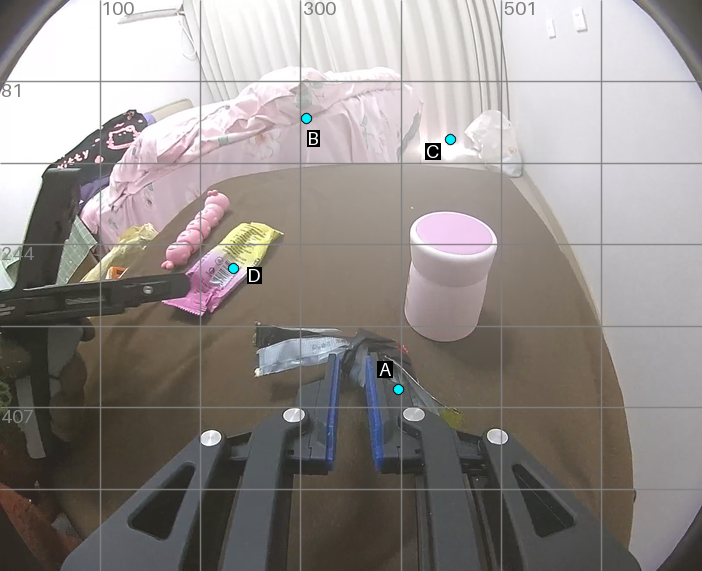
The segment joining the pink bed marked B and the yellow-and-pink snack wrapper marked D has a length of three hundred ninety-three millimetres.
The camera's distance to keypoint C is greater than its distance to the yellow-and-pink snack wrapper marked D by one thousand five hundred eighty-four millimetres.
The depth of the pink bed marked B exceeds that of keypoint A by three hundred sixty-one millimetres.
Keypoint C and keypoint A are two thousand two hundred ninety-four millimetres apart.
